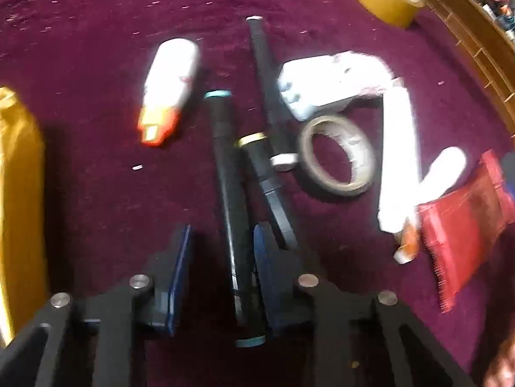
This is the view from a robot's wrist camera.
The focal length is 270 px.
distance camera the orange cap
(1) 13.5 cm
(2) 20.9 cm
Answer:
1
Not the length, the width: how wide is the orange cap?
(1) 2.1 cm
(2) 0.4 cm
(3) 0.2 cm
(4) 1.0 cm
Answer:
1
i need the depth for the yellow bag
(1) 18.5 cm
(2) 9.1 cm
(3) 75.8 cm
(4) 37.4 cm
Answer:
2
